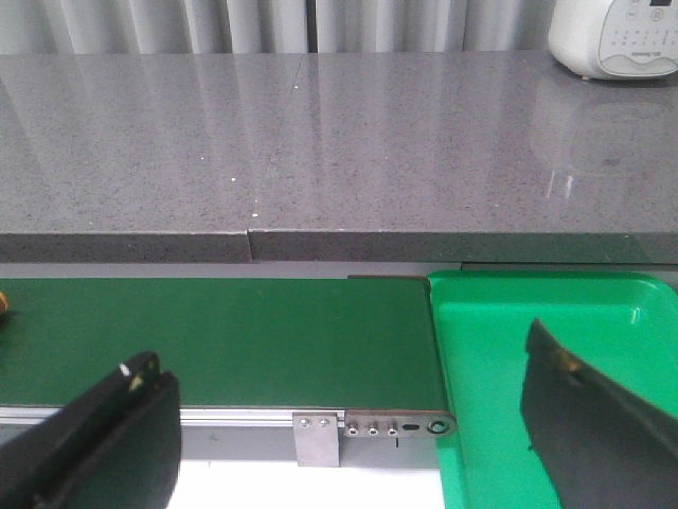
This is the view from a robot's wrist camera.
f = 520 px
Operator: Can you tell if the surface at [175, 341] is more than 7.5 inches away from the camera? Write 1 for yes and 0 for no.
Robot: 1
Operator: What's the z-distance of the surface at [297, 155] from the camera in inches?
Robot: 26.3
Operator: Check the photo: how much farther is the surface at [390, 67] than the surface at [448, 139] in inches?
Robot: 10.1
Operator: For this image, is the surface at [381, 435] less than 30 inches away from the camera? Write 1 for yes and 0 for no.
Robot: 1
